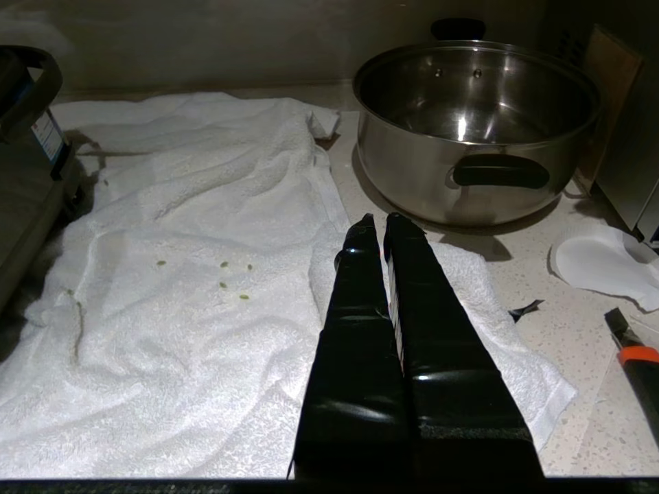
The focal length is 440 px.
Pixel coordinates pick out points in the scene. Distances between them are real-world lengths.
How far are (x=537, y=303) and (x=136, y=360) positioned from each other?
323mm

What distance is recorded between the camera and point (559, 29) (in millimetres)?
508

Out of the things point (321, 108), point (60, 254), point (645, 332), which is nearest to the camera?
point (645, 332)

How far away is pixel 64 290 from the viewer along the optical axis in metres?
0.405

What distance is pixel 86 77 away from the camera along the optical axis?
67.6 cm

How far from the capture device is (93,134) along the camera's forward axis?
60.2 centimetres

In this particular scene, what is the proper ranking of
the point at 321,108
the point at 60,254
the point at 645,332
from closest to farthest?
the point at 645,332 → the point at 60,254 → the point at 321,108

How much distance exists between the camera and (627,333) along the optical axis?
1.090 ft

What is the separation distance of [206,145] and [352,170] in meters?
0.176

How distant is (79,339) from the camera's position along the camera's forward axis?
37.0 centimetres

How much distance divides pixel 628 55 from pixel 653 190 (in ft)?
0.406

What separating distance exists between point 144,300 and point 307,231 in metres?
0.157

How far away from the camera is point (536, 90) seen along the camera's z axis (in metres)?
0.482

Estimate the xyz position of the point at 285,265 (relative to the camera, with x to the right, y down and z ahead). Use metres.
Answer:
(-0.038, 0.017, 0.405)

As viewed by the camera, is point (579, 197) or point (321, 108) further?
point (321, 108)

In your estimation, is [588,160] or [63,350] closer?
[63,350]

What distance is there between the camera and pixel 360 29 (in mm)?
599

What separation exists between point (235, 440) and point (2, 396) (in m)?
0.182

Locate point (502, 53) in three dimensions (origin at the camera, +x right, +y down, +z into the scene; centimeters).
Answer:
(19.5, -21.9, 49.1)

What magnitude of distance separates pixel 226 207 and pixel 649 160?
39.2 centimetres

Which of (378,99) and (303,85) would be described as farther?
(303,85)

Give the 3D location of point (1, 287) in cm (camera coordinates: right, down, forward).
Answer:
(-25.9, 3.2, 36.4)

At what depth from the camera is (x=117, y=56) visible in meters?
0.650
